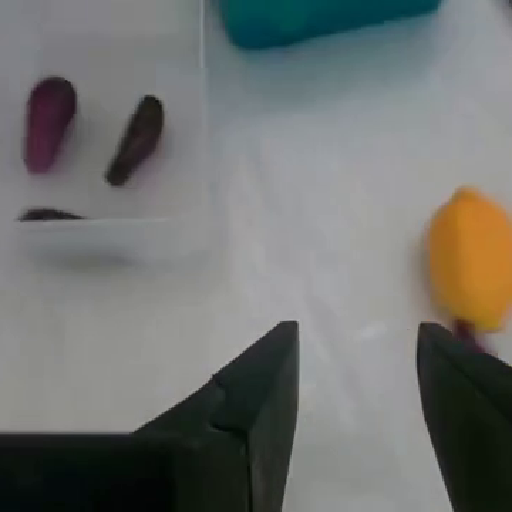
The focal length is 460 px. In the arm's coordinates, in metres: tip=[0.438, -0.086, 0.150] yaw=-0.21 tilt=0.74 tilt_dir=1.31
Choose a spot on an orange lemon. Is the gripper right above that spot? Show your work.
Orange lemon: pixel (474, 262)
Spot straight below the gripper: (325, 397)
Offset right in the image ≈ 0.075 m
Offset up in the image ≈ 0.064 m
Image right, in the arm's axes = (cos(yaw), sin(yaw)) = (cos(-0.21), sin(-0.21)) = (0.978, -0.208)
Image up, in the arm's axes = (-sin(yaw), cos(yaw)) = (0.208, 0.978)
Move = offset right · image right + offset up · image up = 0.075 · (0.978, -0.208) + 0.064 · (0.208, 0.978) = (0.087, 0.047) m
Goal = tip + move = (0.438, -0.086) + (0.087, 0.047) = (0.525, -0.039) m
Length of the move = √(0.087² + 0.047²) = 0.099 m
Lined up (within 0.02 m)? 0.099 ≥ 0.02, so no
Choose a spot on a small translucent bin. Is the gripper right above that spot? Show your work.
Small translucent bin: pixel (111, 214)
Spot straight below the gripper: (325, 397)
Offset right in the image ≈ -0.127 m
Offset up in the image ≈ 0.103 m
Image right, in the arm's axes = (cos(yaw), sin(yaw)) = (cos(-0.21), sin(-0.21)) = (0.978, -0.208)
Image up, in the arm's axes = (-sin(yaw), cos(yaw)) = (0.208, 0.978)
Move = offset right · image right + offset up · image up = -0.127 · (0.978, -0.208) + 0.103 · (0.208, 0.978) = (-0.103, 0.127) m
Goal = tip + move = (0.438, -0.086) + (-0.103, 0.127) = (0.335, 0.041) m
Length of the move = √((-0.103)² + 0.127²) = 0.164 m
Lined up (within 0.02 m)? 0.164 ≥ 0.02, so no
